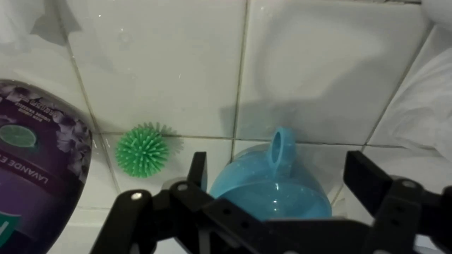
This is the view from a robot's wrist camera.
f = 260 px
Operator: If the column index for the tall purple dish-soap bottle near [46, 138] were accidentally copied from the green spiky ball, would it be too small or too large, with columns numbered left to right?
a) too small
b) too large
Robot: b
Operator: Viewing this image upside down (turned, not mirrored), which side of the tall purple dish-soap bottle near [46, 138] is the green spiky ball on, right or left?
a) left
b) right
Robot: a
